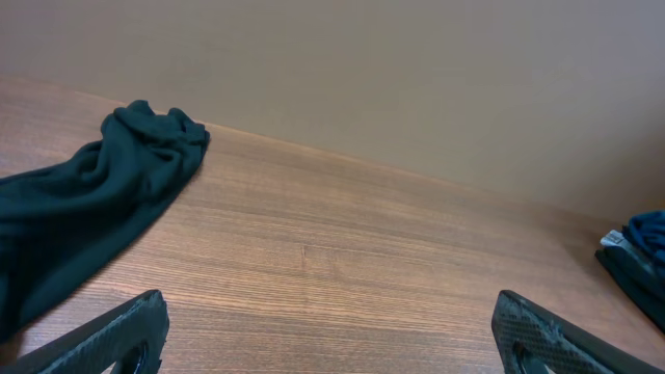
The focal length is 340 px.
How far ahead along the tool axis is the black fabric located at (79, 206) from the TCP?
17.2cm
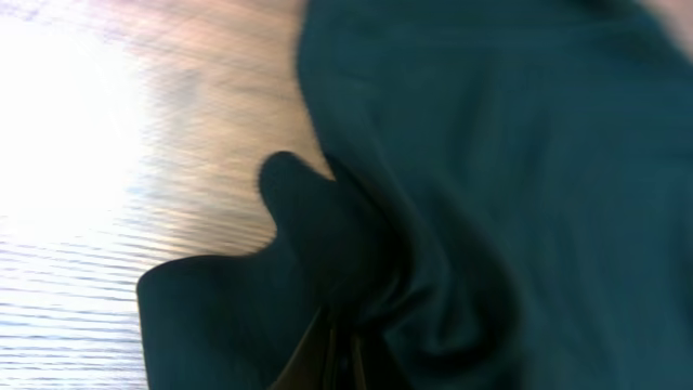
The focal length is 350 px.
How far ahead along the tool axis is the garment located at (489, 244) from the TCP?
6.6cm
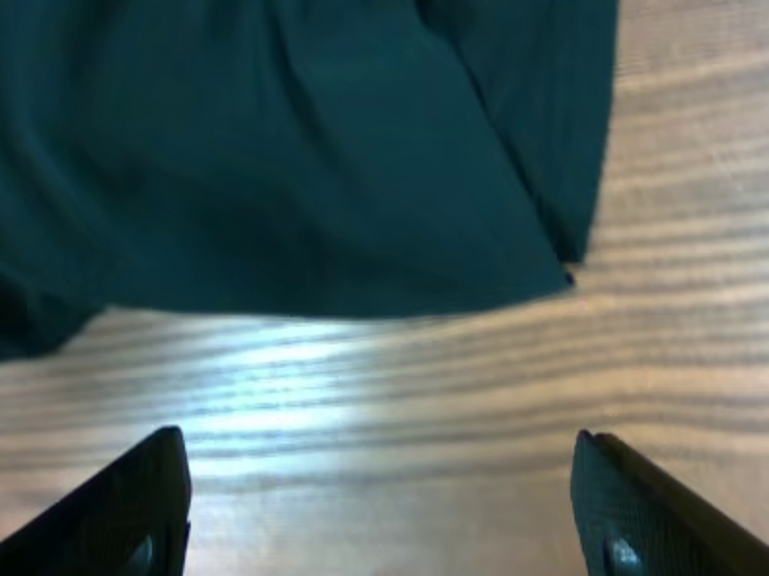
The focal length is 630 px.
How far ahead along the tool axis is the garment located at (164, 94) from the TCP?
14.5cm
